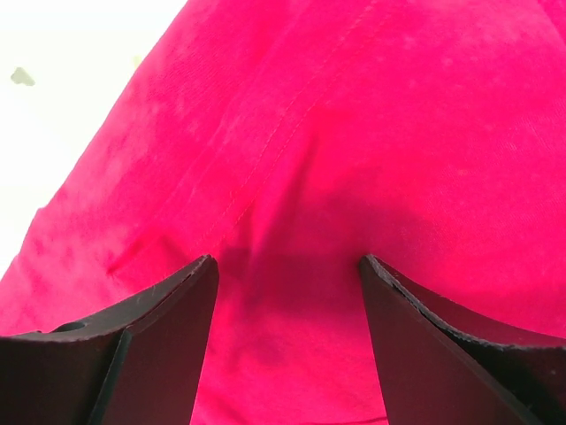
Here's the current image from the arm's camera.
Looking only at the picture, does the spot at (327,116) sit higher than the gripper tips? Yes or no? Yes.
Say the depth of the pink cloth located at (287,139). About 13.1cm.
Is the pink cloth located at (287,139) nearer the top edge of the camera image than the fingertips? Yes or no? Yes.
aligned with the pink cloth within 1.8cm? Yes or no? No.
